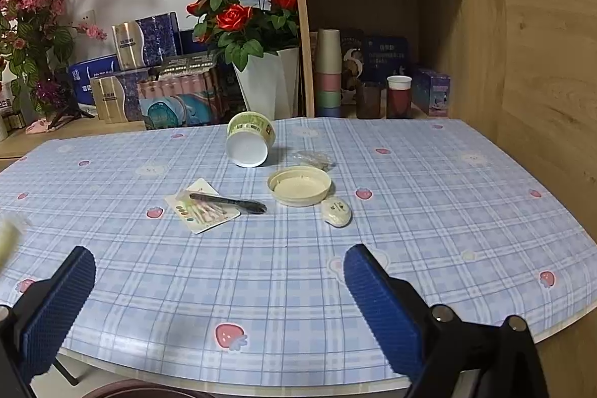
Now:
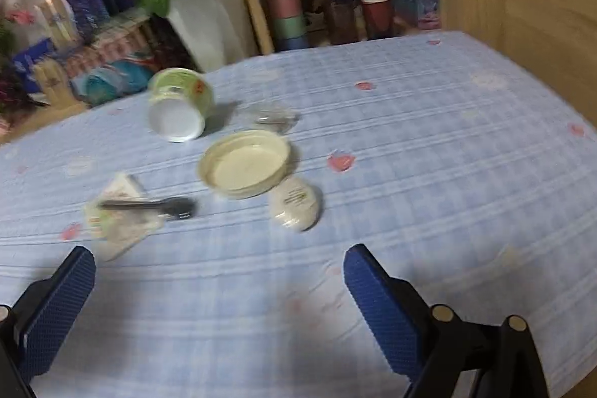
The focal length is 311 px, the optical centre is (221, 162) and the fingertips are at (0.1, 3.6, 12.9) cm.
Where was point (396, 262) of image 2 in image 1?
[398, 249]
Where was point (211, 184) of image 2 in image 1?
[275, 195]
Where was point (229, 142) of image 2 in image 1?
[287, 171]
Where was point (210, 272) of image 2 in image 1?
[279, 245]
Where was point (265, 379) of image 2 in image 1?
[321, 303]
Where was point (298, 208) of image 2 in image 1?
[339, 212]
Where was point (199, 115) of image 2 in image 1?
[267, 149]
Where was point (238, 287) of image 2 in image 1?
[299, 253]
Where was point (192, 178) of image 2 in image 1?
[258, 191]
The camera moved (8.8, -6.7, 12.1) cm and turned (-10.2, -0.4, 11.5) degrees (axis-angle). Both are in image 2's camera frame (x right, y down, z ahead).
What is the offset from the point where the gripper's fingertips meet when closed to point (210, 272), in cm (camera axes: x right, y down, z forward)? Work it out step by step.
In image 1: (279, 245)
Lens distortion: small
With the camera's turn undone = (279, 245) rotated by (10.2, 0.4, -11.5) degrees = (289, 175)
Parallax in y = 175 - 272 = -97 px
Pixels from centre = 175 - 162 = 13 px
Depth = (focal length · move down - pixels from centre · move ahead) / parallax = (311 · (-6.7) - 13 · 12.1) / (-97) = (-2083.7 - 157.3) / (-97) = -2241 / (-97) = 23.1 cm
Right of the camera ≈ -0.8 cm
Down from the camera ≈ 8.5 cm
From the fingertips = (right, down, depth) - fingertips = (-0.8, 8.5, 23.1) - (0.1, 3.6, 12.9) = (-0.9, 4.9, 10.2) cm
Would the fingertips close on that exact spot? no
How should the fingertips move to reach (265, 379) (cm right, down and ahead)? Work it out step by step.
In image 1: (321, 303)
Lens distortion: too large to triangulate
Estimated depth ≈ 14.9 cm
Right of the camera ≈ 2.6 cm
Down from the camera ≈ 12.8 cm
From the fingertips = (right, down, depth) - fingertips = (2.6, 12.8, 14.9) - (0.1, 3.6, 12.9) = (2.5, 9.2, 2.0) cm
Would the fingertips close on that exact spot? no
